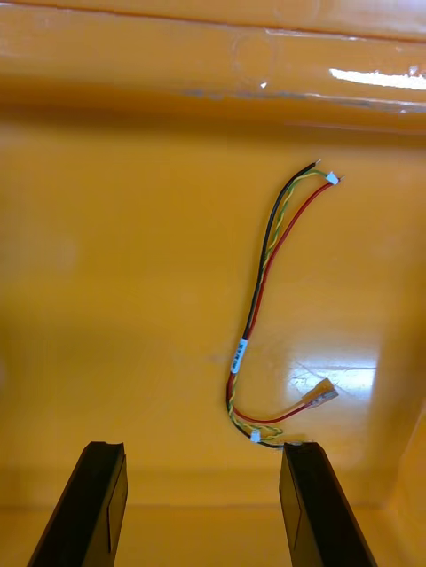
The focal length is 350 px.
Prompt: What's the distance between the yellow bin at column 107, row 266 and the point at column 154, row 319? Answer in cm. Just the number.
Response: 3.9

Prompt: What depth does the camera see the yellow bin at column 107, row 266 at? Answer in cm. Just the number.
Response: 18.1

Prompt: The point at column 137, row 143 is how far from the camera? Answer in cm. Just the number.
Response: 15.8

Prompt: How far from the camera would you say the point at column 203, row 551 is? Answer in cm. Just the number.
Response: 24.4

